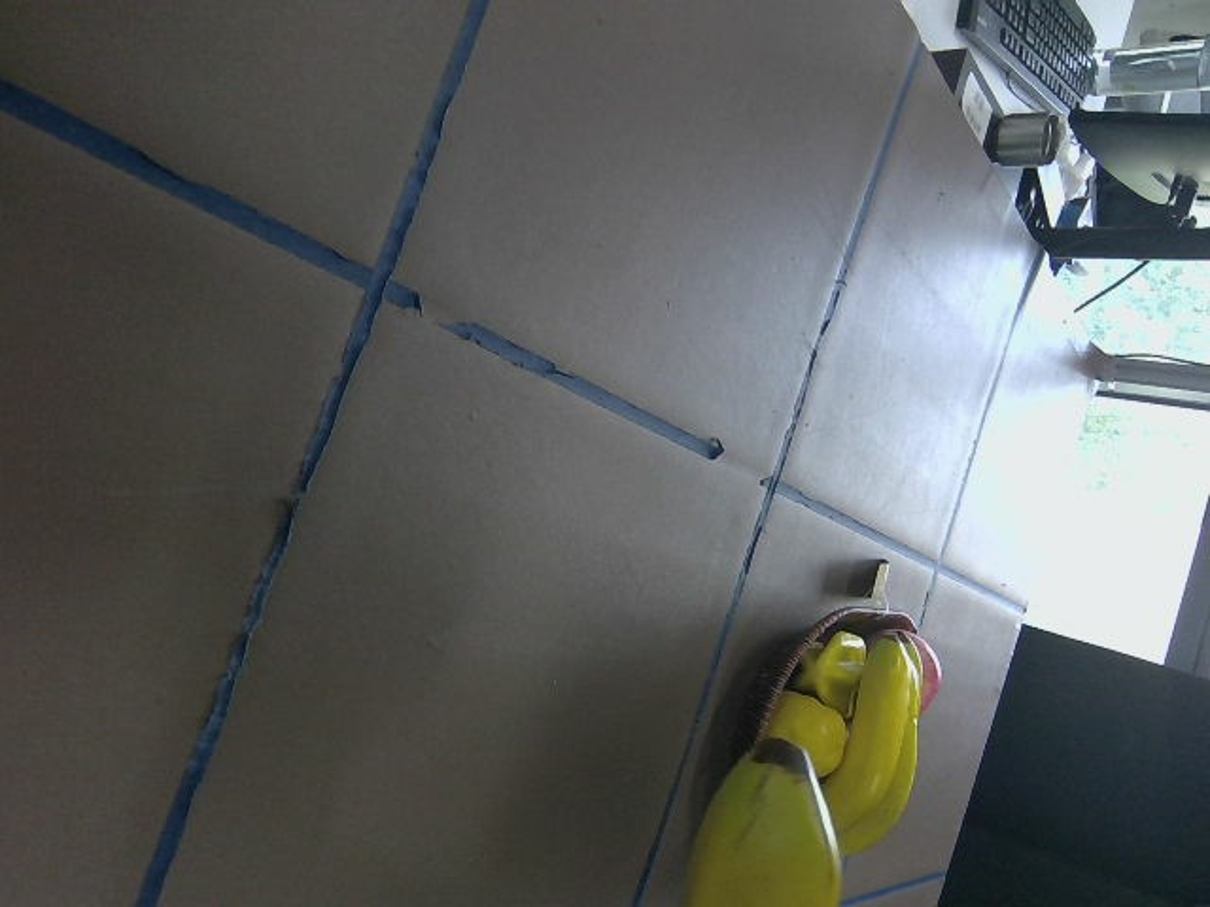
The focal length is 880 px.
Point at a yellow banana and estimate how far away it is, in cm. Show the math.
Location: (855, 788)
Opposite edges: (850, 731), (900, 749)
Size in pixels = √((900 − 850)² + (749 − 731)²) = 53 px
Actual size ≈ 4.2 cm
Distance from the camera = focal length × actual size ÷ size in pixels = 880 × 4.2 ÷ 53 = 69.7 cm
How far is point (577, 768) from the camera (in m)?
0.589
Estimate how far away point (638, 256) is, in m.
0.536
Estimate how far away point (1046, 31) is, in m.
1.149
